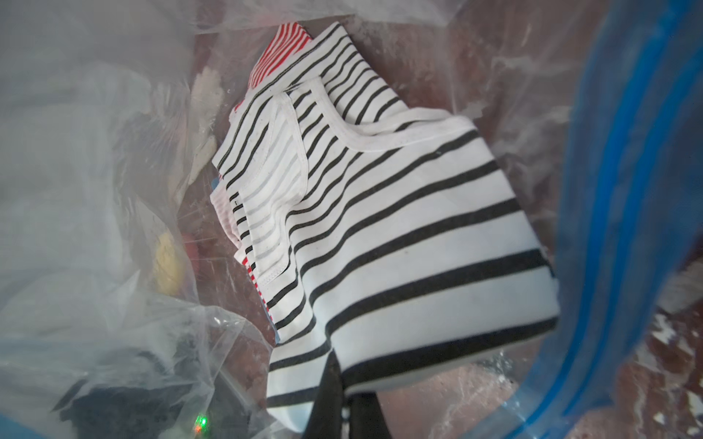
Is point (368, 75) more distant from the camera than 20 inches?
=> No.
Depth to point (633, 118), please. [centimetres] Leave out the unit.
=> 13
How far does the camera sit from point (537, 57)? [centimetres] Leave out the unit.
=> 16
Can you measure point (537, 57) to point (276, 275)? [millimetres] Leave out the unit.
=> 244
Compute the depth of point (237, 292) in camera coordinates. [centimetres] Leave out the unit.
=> 35
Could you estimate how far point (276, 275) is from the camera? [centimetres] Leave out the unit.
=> 22
